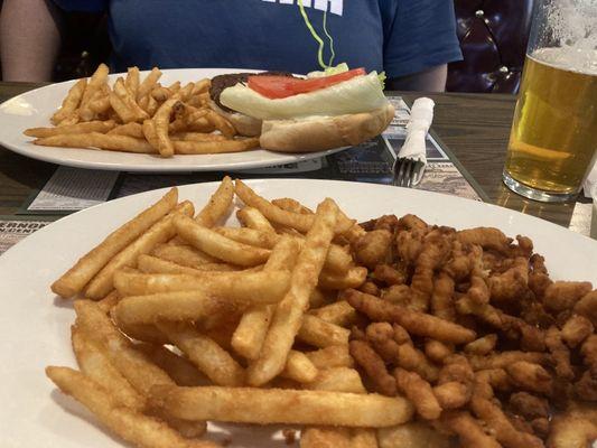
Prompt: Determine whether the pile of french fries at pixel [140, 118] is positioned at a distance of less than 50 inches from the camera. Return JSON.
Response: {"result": true}

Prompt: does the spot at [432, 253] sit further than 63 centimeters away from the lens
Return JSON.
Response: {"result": false}

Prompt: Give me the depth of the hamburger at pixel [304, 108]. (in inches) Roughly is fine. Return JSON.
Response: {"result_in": 24}

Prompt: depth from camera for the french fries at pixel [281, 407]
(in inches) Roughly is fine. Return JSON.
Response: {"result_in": 15}

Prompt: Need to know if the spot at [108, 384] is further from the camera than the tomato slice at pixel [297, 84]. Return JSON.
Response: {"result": false}

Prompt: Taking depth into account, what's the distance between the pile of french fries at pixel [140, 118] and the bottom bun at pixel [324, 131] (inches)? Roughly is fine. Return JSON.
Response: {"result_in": 5}

